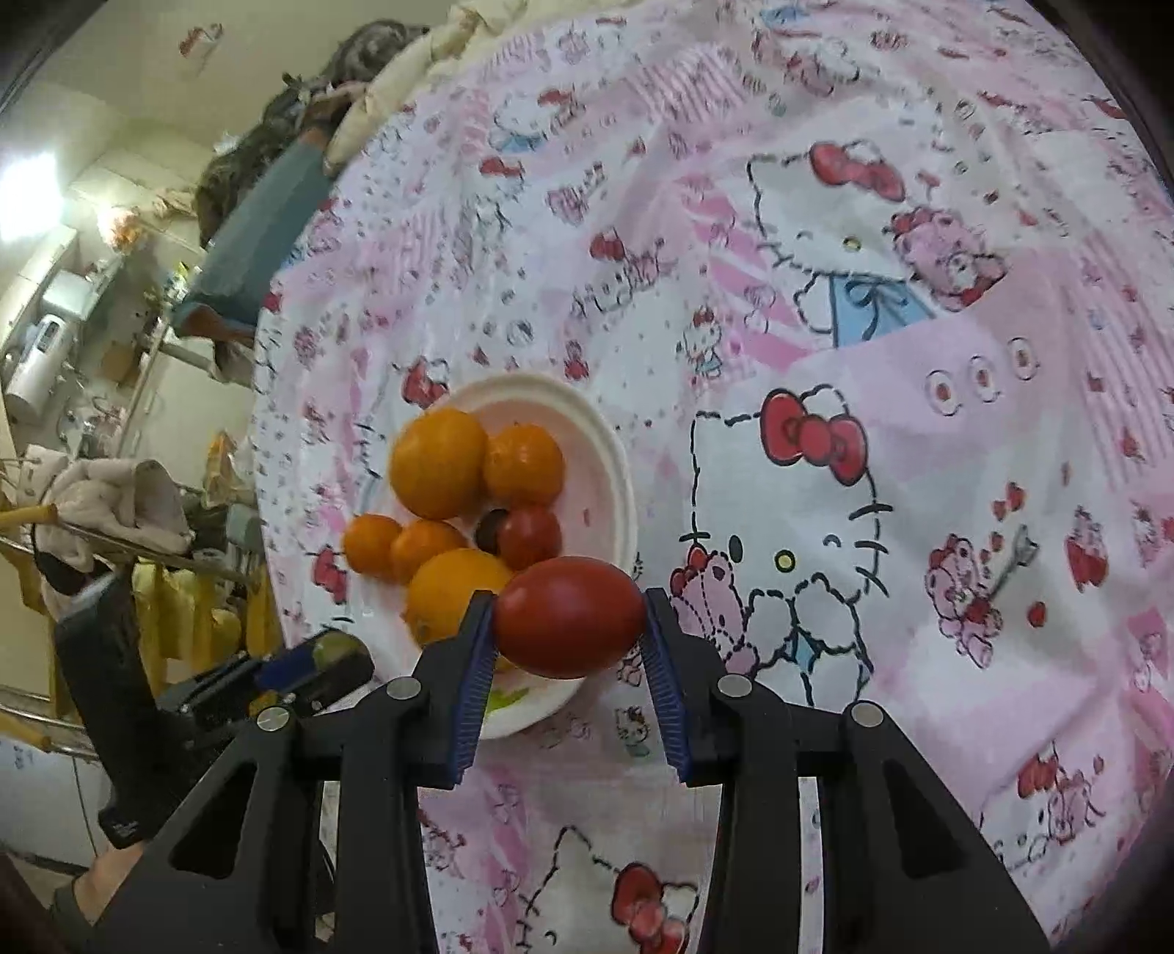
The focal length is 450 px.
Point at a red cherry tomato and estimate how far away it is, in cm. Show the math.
Pixel: (527, 534)
Endpoints: (497, 548), (558, 523)
Span in pixels = √((558 − 497)² + (548 − 523)²) = 66 px
Actual span ≈ 3.2 cm
Distance = focal length × actual span ÷ span in pixels = 450 × 3.2 ÷ 66 = 21.8 cm
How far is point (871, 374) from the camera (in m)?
0.143
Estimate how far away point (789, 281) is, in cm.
17.4
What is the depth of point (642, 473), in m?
0.202
